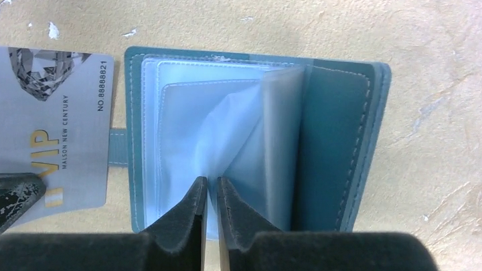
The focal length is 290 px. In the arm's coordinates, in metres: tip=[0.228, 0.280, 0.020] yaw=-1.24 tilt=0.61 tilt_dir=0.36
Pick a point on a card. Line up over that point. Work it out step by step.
Card: at (43, 89)
Where the gripper would land: (211, 181)
Offset right in the picture ≈ -0.070 m
Offset up in the picture ≈ 0.049 m
Picture right, in the arm's axes = (cos(yaw), sin(yaw)) = (cos(-1.24), sin(-1.24)) = (0.325, -0.946)
Picture up, in the arm's axes = (-sin(yaw), cos(yaw)) = (0.946, 0.325)
Move = offset right × picture right + offset up × picture up = -0.070 × (0.325, -0.946) + 0.049 × (0.946, 0.325) = (0.024, 0.082) m
Goal = tip + move = (0.228, 0.280) + (0.024, 0.082) = (0.252, 0.362) m
Distance to move = √(0.024² + 0.082²) = 0.085 m
Lined up to begin with (within 0.02 m)? 0.085 ≥ 0.02, so no
